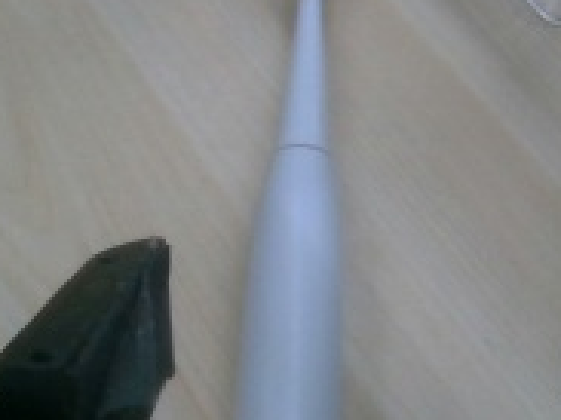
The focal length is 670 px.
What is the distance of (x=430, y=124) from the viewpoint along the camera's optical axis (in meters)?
0.199

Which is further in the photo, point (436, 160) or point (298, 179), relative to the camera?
point (436, 160)

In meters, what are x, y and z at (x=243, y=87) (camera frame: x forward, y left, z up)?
(0.204, 0.011, 0.037)

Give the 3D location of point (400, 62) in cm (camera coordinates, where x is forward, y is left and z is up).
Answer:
(20.8, -3.8, 4.6)

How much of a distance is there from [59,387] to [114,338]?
12 mm

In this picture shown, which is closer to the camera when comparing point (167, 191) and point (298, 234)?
point (298, 234)

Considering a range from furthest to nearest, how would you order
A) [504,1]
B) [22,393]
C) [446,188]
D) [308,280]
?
1. [504,1]
2. [446,188]
3. [308,280]
4. [22,393]

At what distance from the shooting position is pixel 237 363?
0.169m

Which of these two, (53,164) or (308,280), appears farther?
(53,164)

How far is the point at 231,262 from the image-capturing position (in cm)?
18.2

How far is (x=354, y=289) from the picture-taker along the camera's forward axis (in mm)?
179

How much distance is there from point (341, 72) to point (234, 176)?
0.048 meters

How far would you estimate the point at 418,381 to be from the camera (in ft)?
0.555

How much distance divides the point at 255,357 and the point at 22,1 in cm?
13.9

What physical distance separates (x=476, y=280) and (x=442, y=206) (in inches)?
0.91

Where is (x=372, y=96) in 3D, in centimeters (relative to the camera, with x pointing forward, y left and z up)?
(20.3, -2.8, 3.4)

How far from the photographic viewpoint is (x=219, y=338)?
0.571 ft

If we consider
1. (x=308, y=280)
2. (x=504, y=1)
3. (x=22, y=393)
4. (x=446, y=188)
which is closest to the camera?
(x=22, y=393)

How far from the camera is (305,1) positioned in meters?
0.209

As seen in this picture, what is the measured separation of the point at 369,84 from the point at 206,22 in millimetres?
55

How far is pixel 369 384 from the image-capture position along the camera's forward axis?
170 millimetres

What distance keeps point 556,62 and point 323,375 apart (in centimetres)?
12.5

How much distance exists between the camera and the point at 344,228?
7.31 inches
